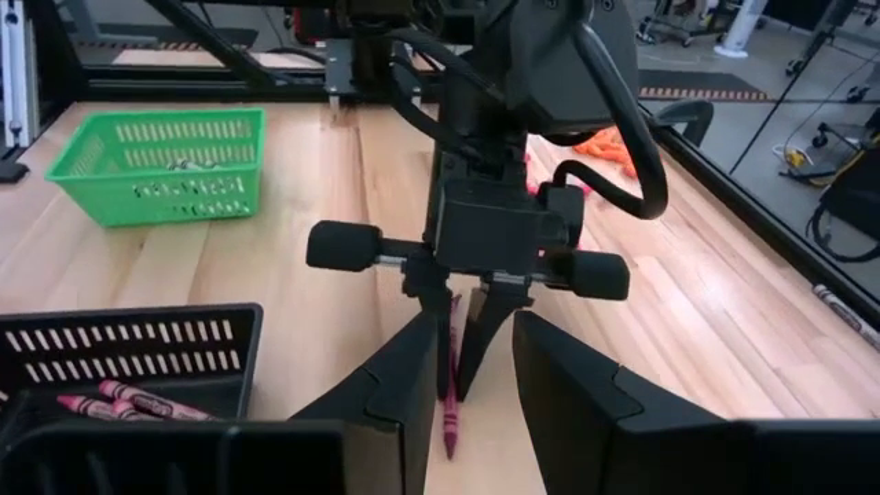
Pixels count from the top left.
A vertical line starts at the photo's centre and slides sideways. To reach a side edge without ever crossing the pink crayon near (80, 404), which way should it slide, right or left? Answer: Right
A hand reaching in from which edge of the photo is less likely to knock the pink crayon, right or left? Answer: Right
